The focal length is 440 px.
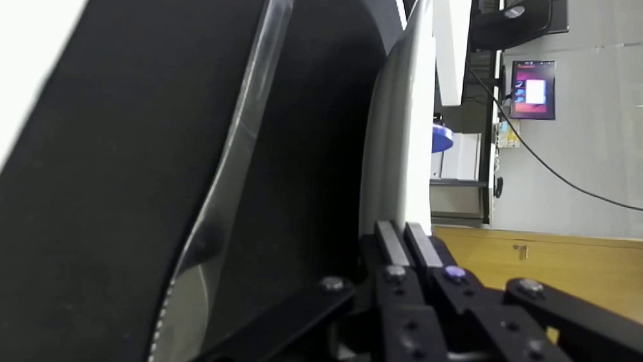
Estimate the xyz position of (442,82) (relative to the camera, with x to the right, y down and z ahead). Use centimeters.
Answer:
(16.1, -13.0, 59.7)

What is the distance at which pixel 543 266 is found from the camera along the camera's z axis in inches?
136.93

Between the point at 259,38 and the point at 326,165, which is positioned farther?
the point at 326,165

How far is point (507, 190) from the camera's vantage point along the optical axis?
3.819 meters

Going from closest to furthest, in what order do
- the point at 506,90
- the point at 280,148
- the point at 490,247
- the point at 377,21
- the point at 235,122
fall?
the point at 235,122 < the point at 280,148 < the point at 377,21 < the point at 490,247 < the point at 506,90

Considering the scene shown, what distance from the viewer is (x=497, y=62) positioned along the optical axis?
336.1 cm

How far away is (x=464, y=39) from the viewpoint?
649mm

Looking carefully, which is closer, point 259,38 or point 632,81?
point 259,38

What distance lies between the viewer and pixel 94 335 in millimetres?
99

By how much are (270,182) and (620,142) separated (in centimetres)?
430.8

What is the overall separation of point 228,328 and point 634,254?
3968mm

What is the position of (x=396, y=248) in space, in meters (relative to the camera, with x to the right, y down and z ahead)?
(0.026, 0.024, 0.154)

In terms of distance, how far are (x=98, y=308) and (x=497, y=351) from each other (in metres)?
0.088

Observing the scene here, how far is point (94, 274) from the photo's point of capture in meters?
0.099

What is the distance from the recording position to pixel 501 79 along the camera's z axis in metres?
3.510

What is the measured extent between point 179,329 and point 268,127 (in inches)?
3.11

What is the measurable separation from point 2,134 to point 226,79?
2.89 inches

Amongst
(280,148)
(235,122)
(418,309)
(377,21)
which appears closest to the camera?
(418,309)

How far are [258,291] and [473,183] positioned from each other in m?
3.394

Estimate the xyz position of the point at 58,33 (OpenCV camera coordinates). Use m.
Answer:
(-0.054, -0.030, 0.091)

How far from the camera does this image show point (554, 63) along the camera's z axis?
395.9 centimetres

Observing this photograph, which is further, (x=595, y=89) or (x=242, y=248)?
(x=595, y=89)

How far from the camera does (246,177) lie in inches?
6.11
